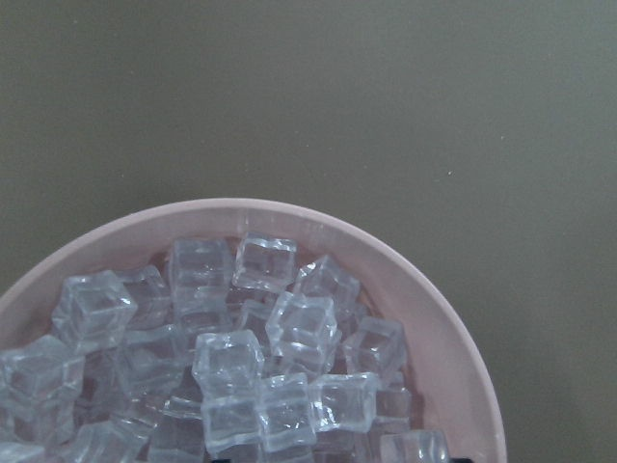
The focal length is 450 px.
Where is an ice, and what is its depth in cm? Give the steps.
Position in the image: (93, 313)
Opposite edges: (52, 320), (136, 304)
Size in pixels = √((136 − 52)² + (320 − 304)²) = 86 px
Physical size ≈ 3.1 cm
Distance from the camera = focal length × physical size ÷ size in pixels = 450 × 3.1 ÷ 86 = 16.2 cm
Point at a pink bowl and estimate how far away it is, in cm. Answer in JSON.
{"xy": [446, 375], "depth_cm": 20.9}
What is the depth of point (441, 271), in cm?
26.4
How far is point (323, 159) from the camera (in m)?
0.260
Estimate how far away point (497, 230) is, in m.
0.270
